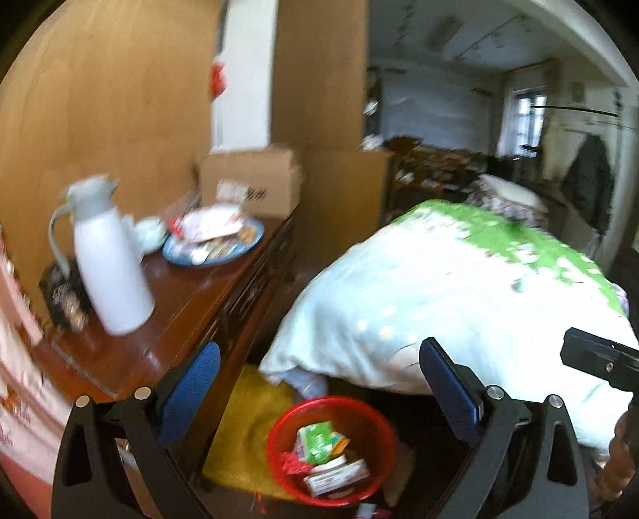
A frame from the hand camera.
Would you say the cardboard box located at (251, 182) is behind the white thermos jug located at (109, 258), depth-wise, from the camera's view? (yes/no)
Yes.

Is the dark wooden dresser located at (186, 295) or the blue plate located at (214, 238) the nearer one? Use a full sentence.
Between the dark wooden dresser located at (186, 295) and the blue plate located at (214, 238), the one closer to the camera is the dark wooden dresser.

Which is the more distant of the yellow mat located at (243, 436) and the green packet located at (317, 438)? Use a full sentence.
Between the yellow mat located at (243, 436) and the green packet located at (317, 438), the more distant from the lens is the yellow mat.

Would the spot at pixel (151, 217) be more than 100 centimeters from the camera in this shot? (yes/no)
No.

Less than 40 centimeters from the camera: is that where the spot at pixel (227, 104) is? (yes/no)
No.

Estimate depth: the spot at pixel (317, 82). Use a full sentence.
The spot at pixel (317, 82) has a depth from the camera of 88.9 centimeters.

